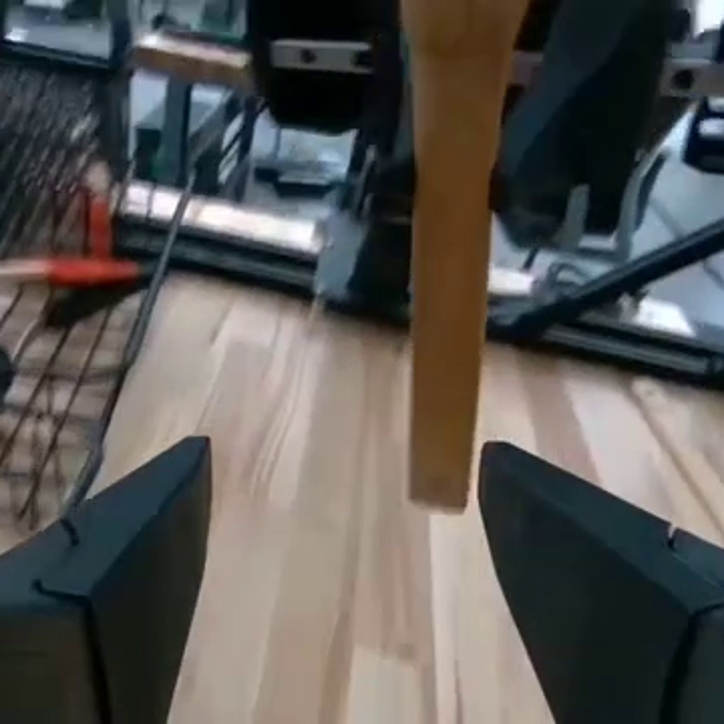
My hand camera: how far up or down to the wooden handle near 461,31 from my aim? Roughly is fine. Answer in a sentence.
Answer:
In end-effector coordinates, the vertical delta from the gripper's pointing axis to the wooden handle near 461,31 is 0.08 m up.
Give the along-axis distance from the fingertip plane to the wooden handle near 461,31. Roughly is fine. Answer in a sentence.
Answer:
Only counting the approach direction, the wooden handle near 461,31 is forward of the fingertip plane by 0.06 m.
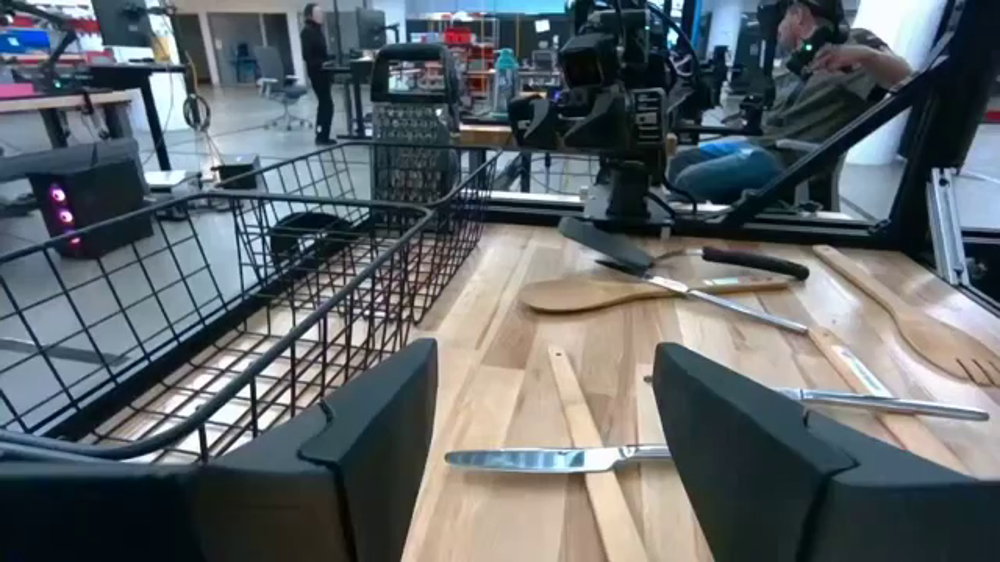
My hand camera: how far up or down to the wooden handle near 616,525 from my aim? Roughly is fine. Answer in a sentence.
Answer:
In end-effector coordinates, the vertical delta from the gripper's pointing axis to the wooden handle near 616,525 is 0.16 m down.
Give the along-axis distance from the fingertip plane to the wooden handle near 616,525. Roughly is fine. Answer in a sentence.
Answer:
Only counting the approach direction, the wooden handle near 616,525 is forward of the fingertip plane by 0.11 m.
